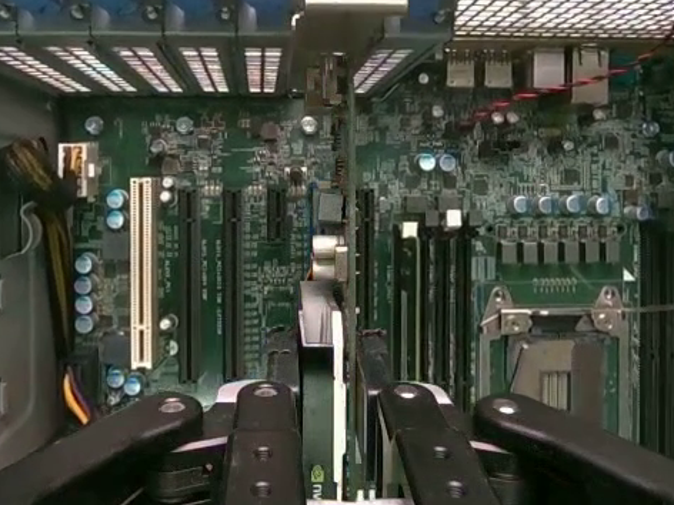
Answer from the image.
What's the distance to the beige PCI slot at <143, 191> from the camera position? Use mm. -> 252
